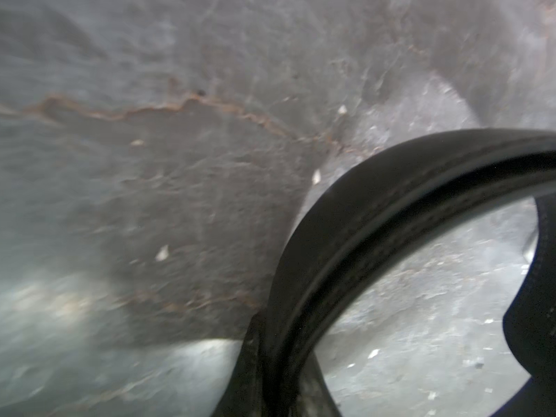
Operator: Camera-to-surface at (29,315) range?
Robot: about 6.2 centimeters
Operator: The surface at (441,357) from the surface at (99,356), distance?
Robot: about 21.3 centimeters
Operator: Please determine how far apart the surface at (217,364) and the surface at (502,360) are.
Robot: about 29.8 centimeters
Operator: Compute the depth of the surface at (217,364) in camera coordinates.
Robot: about 9.2 centimeters
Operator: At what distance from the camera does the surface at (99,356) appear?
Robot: about 7.3 centimeters
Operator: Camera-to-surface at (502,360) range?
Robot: about 23.6 centimeters
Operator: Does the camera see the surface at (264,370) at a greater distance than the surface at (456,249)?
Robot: no
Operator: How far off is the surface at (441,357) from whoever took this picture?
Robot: about 17.6 centimeters
